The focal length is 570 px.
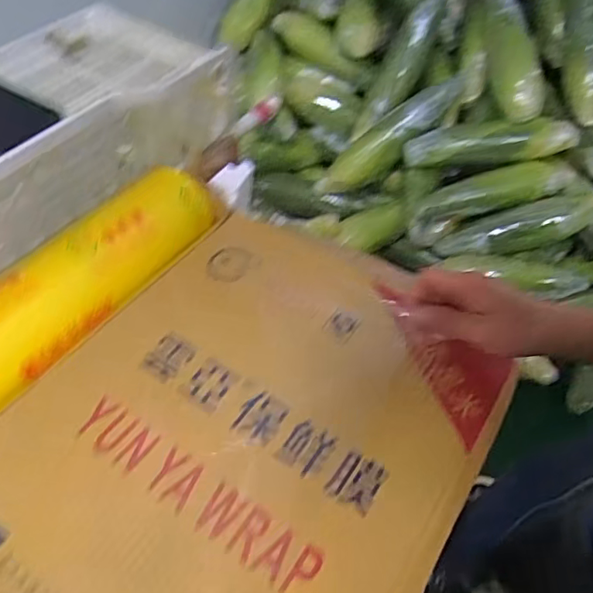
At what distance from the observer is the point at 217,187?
0.619 m

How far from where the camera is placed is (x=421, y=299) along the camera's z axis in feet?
1.494

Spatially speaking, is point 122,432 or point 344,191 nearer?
point 122,432

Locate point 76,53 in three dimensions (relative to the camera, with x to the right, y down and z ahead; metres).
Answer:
(-0.212, -0.234, 0.550)

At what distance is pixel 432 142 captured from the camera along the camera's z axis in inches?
33.75

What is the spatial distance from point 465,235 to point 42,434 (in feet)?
2.116

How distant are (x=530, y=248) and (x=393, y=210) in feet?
0.705

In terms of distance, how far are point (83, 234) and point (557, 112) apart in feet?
2.308

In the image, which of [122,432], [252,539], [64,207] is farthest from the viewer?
[64,207]

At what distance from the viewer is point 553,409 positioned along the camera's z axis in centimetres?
78.9

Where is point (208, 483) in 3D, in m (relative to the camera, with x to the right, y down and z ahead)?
(-0.065, 0.137, 0.420)

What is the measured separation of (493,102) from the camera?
2.869 ft

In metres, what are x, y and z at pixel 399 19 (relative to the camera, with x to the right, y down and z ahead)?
(0.177, -0.475, 0.982)

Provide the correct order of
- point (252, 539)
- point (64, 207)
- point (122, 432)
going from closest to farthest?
1. point (252, 539)
2. point (122, 432)
3. point (64, 207)

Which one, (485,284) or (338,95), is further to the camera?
(338,95)

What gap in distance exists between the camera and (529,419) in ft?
2.617

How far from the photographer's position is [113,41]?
0.558 m

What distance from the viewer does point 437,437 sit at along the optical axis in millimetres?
455

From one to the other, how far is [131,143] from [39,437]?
36.6 centimetres

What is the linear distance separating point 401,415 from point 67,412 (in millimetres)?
267

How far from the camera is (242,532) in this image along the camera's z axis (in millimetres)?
400

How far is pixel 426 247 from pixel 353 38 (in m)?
0.349

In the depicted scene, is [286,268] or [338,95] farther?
[338,95]
